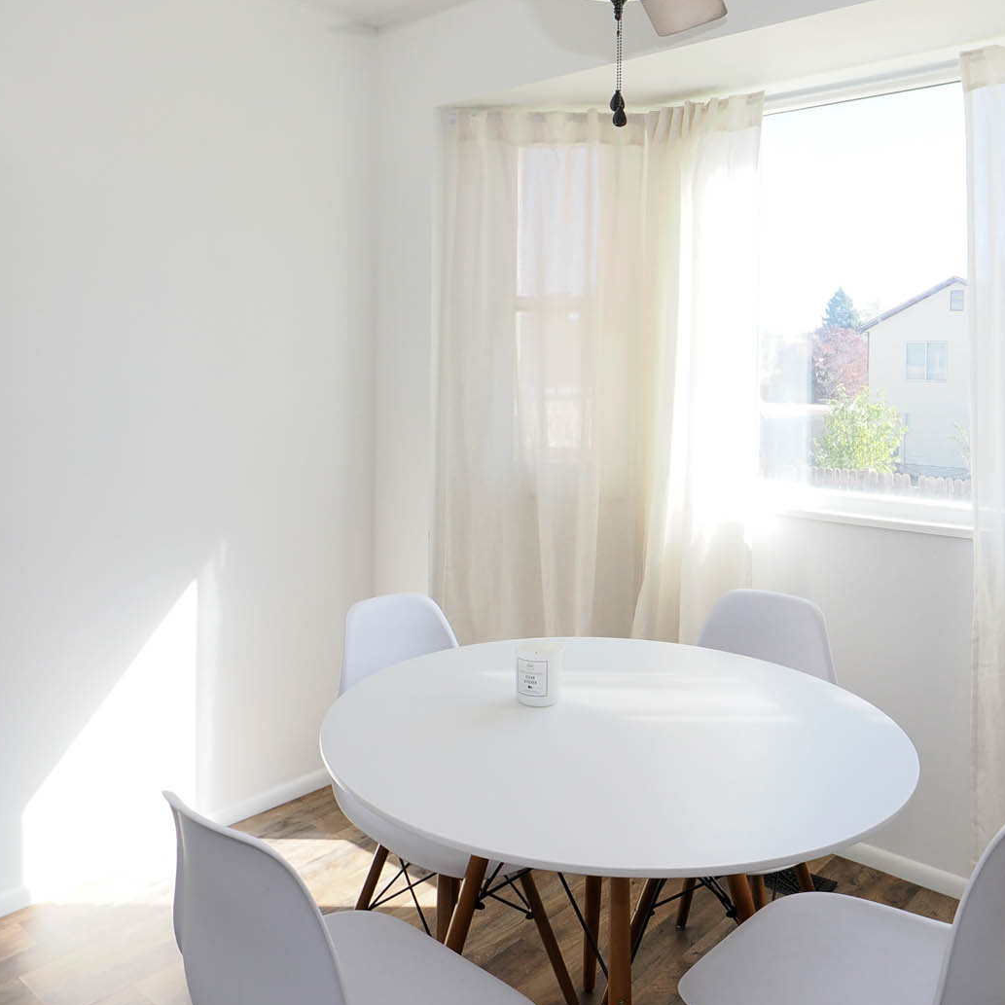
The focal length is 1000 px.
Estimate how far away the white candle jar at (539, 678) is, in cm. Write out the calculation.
Edge pixels: (537, 641), (537, 708)
True span ≈ 13.4 cm
Span in pixels = 708 - 641 = 67 px
Depth = focal length * true span / span in pixels = 1000 * 13.4 / 67 = 200.0 cm
